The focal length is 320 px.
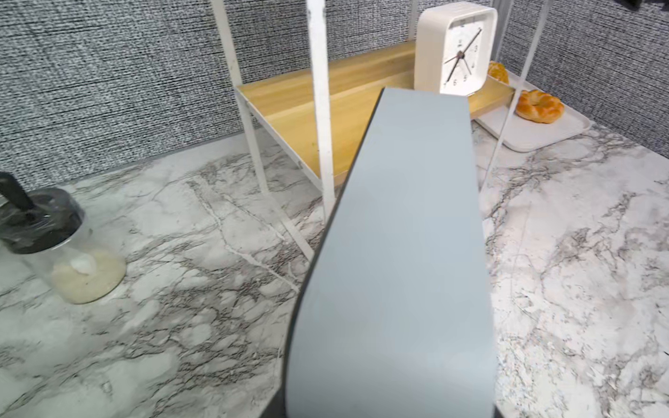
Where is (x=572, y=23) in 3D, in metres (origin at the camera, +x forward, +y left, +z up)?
(0.632, -0.531, 0.388)

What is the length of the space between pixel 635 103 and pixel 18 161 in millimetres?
1094

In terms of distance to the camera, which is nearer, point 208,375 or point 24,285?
point 208,375

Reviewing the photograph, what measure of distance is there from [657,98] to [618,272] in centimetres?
42.5

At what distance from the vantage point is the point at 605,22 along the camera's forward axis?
57.7 centimetres

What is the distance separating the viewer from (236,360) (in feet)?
1.098

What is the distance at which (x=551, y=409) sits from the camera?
0.282 meters

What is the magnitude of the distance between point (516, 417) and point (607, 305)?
0.186 m

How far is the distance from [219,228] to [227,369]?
178 millimetres

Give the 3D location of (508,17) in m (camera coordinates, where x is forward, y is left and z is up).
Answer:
(0.754, -0.452, 0.465)

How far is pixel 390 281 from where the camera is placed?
0.230 feet

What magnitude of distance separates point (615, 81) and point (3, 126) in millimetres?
1068

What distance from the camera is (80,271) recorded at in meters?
0.361

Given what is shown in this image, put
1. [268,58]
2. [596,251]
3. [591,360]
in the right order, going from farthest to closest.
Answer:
[268,58] → [596,251] → [591,360]

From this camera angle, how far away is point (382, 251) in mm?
76

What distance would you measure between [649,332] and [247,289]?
0.467 metres

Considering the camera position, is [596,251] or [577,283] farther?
[596,251]

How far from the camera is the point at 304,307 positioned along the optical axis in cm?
6.8

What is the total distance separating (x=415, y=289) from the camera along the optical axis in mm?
68

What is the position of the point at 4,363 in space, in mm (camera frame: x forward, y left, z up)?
(350, 311, -137)

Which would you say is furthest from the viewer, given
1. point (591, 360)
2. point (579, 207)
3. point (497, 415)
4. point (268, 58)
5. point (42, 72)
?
point (268, 58)

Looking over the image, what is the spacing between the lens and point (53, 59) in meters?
0.490

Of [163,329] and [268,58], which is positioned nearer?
[163,329]
